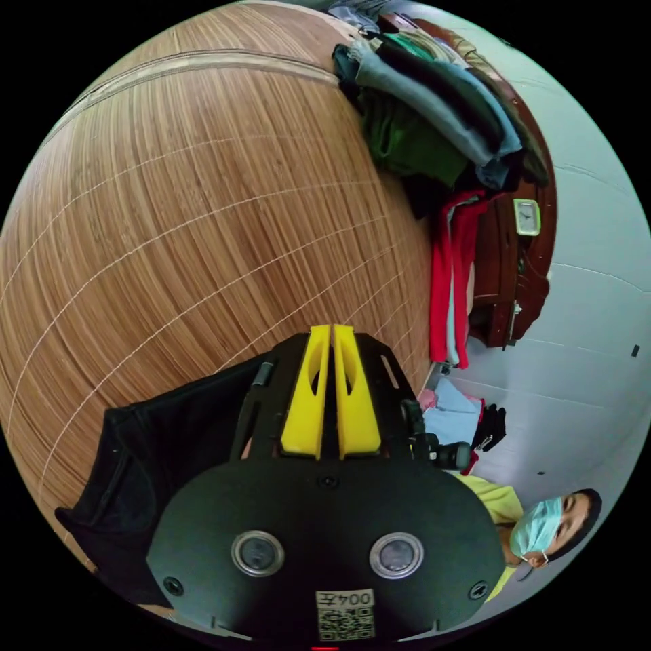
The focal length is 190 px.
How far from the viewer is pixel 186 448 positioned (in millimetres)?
162

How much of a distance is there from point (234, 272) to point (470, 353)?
2.369 metres

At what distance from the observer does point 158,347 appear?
14.9 centimetres

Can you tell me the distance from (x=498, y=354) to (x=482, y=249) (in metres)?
1.290

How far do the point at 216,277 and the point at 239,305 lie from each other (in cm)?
4.2

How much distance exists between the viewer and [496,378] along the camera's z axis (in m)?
1.708

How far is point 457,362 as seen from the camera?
749mm

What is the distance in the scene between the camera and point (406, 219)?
1.608ft

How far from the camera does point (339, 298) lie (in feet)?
1.072

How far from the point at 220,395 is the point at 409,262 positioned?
562 millimetres

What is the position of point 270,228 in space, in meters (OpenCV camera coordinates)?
(-0.074, -0.130, 0.219)

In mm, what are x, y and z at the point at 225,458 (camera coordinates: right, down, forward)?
(-135, 168, 198)

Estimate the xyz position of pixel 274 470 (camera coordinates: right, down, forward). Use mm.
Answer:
(-16, 43, 48)

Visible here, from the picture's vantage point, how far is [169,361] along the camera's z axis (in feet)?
0.521

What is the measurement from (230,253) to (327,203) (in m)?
0.187

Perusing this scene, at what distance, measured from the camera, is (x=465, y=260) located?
0.876 metres

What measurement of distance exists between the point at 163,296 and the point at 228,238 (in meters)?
0.096

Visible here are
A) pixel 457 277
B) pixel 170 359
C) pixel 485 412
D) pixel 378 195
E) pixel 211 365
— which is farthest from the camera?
pixel 485 412

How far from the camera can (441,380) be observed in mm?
1818

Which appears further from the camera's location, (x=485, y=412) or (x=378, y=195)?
(x=485, y=412)

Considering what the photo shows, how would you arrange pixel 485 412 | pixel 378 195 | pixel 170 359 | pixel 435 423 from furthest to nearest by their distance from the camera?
pixel 485 412, pixel 435 423, pixel 378 195, pixel 170 359
